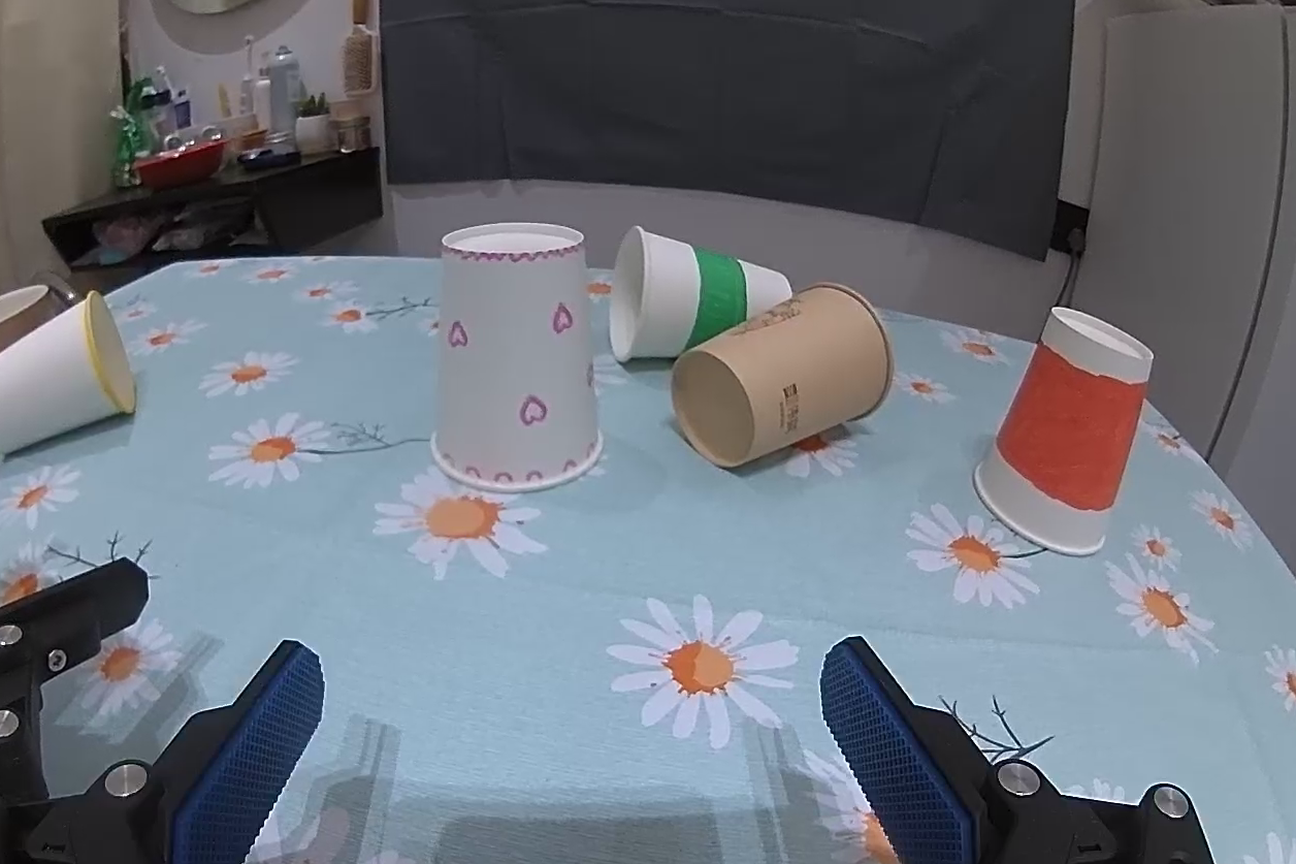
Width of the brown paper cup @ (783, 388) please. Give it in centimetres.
5.5 centimetres.
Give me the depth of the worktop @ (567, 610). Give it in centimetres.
19.3 centimetres.
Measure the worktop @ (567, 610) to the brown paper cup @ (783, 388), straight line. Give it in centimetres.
12.2 centimetres.
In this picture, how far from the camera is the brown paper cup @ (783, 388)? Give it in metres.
0.237 metres.
